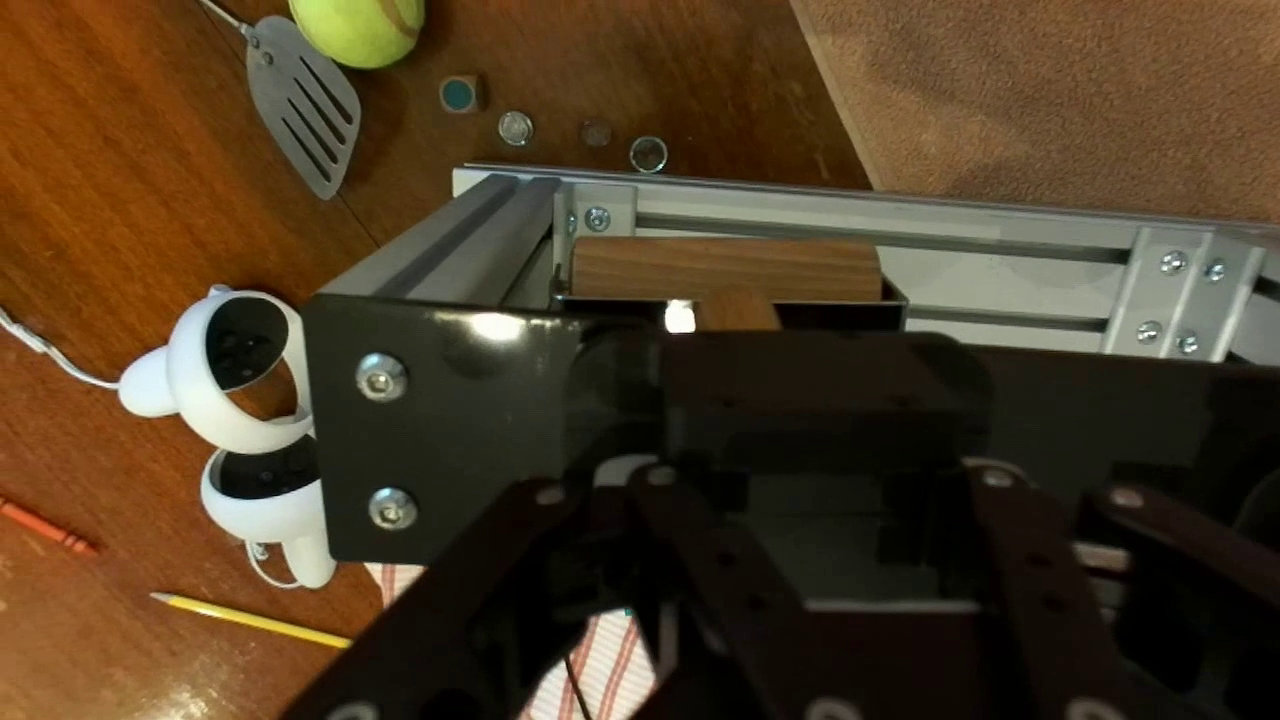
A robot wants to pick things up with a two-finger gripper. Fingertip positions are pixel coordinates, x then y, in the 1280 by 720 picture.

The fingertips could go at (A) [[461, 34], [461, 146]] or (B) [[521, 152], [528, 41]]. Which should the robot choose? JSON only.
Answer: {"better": "A", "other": "misses"}

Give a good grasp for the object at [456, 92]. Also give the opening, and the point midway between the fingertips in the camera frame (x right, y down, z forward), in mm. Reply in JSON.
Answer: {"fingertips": [[427, 93], [502, 94]], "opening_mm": 42, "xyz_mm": [-101, -150, 409]}

